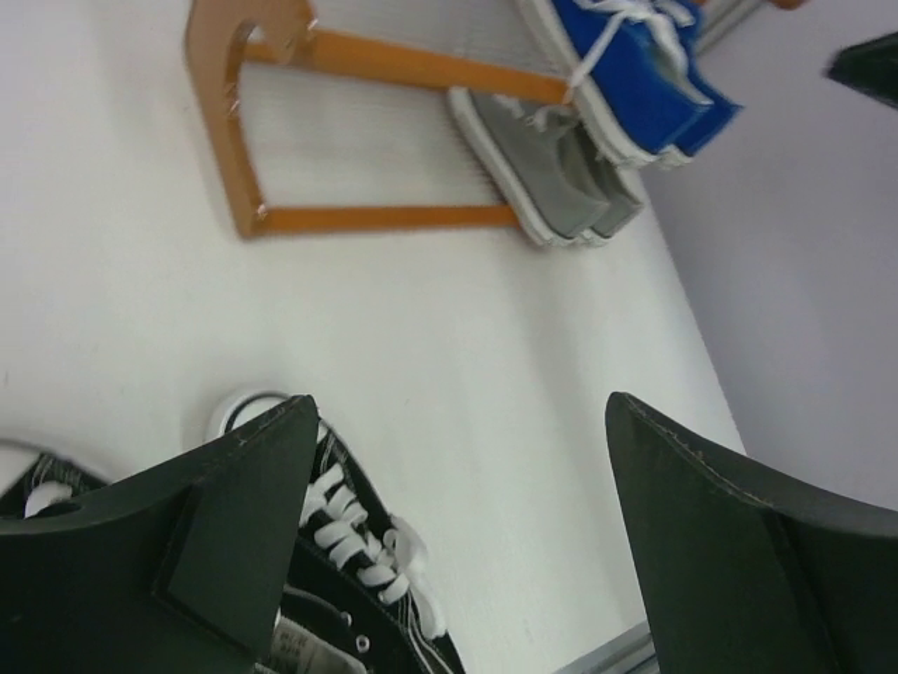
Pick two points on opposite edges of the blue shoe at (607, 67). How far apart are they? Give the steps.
Physical span ≈ 9.5 cm
Edges: (572, 88), (674, 30)
Apparent span = √((674 − 572)² + (88 − 30)²) = 117 px
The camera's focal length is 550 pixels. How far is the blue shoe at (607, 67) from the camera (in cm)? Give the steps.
Depth = focal length × physical span / apparent span = 550 × 9.5 / 117 = 44.7 cm
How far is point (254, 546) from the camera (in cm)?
10.5
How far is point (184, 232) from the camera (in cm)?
39.8
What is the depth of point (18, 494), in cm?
25.9
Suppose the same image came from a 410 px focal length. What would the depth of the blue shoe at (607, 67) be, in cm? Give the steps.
Depth = focal length × physical span / apparent span = 410 × 9.5 / 117 = 33.3 cm
